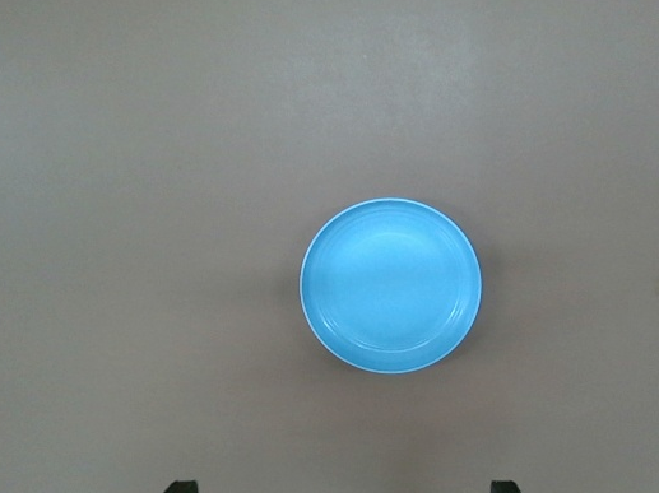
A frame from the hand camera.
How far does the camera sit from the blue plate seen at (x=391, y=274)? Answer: 55.2 cm.
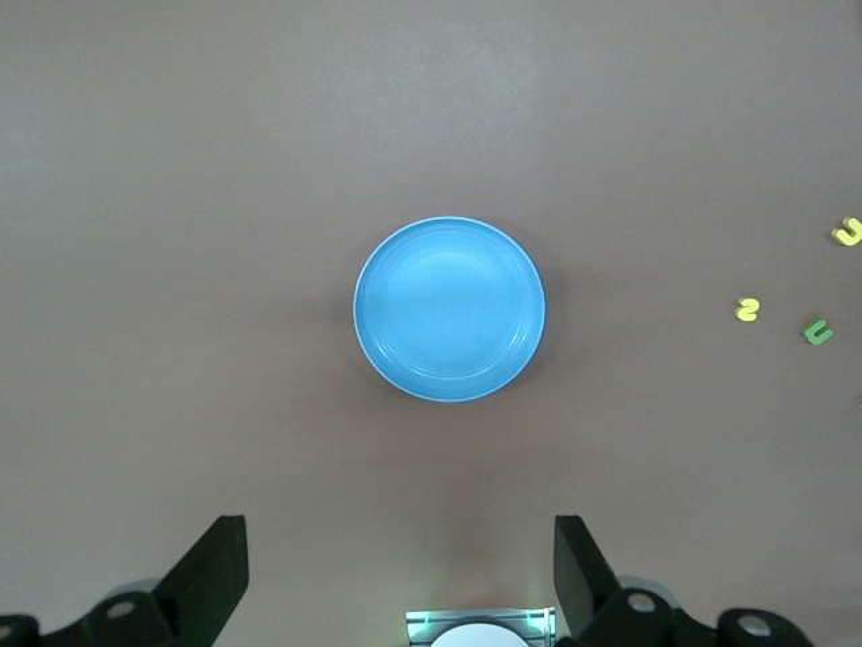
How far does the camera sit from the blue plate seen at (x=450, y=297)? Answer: 55.2 cm.
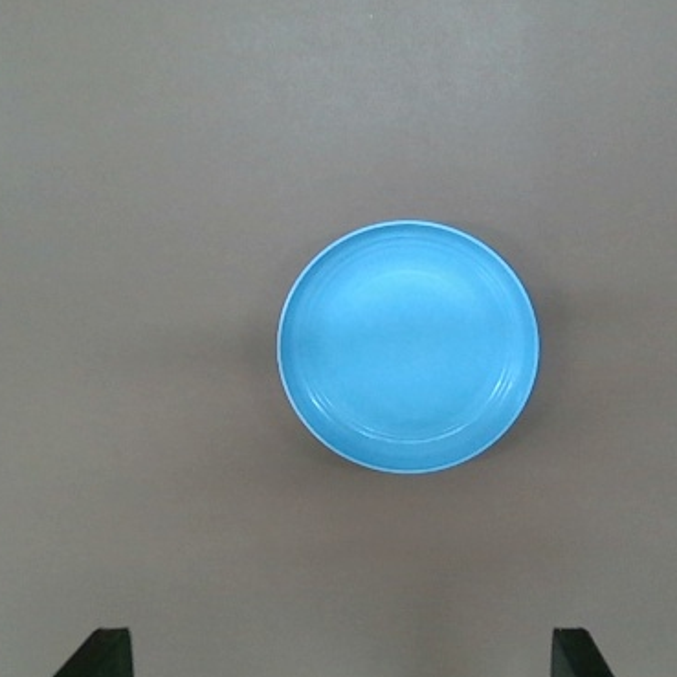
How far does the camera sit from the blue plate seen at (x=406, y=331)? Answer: 55.1 cm.
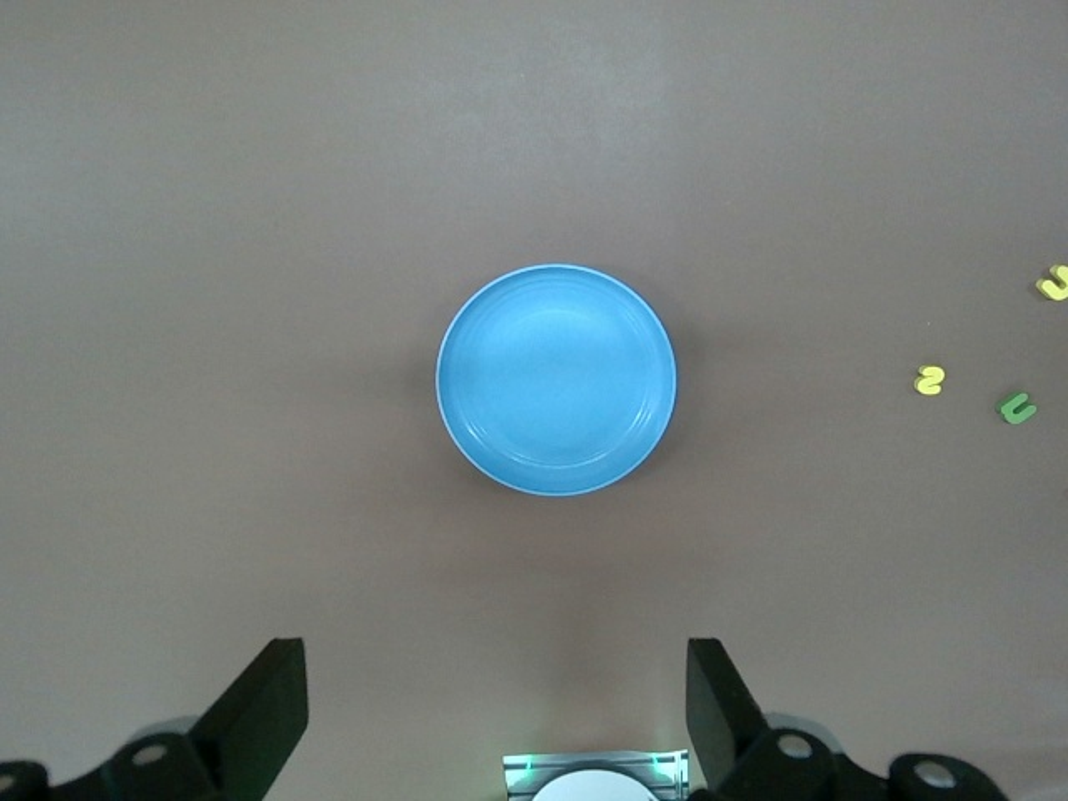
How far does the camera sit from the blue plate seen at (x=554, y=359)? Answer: 54.4 cm.
